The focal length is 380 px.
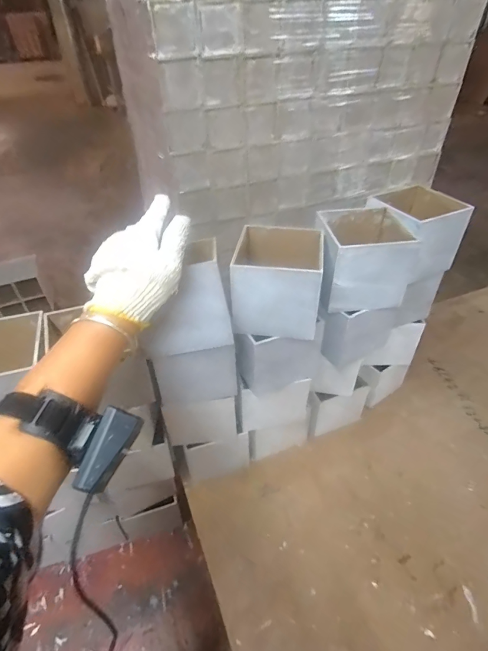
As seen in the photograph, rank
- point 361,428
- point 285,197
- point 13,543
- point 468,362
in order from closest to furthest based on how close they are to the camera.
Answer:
point 13,543
point 361,428
point 468,362
point 285,197

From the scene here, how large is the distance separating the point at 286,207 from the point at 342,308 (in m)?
0.826

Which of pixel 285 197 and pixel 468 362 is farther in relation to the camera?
pixel 285 197

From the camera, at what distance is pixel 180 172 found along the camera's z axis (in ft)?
3.664

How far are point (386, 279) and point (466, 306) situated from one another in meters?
0.750

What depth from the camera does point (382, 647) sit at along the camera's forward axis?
514mm

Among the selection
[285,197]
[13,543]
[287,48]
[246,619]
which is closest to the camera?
[13,543]

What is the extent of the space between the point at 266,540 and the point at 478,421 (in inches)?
19.68

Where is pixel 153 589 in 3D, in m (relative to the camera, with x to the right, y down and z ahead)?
(-0.175, 0.511, 0.733)

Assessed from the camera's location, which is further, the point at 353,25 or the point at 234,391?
the point at 353,25

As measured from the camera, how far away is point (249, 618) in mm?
541

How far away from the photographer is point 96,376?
340mm

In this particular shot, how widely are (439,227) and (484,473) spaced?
1.557 ft

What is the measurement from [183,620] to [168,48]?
126.1 centimetres

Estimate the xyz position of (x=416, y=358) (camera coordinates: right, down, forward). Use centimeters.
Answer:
(42.3, 8.0, 92.3)

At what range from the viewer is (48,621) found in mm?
696

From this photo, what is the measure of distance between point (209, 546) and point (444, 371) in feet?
2.132

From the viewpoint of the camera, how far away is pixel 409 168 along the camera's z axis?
138.5cm

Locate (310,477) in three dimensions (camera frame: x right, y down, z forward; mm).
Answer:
(123, 282, 699)

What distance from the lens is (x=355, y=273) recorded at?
0.511m

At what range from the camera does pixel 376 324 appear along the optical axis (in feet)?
1.907

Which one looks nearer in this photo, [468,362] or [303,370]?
[303,370]

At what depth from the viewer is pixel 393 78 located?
3.818 ft
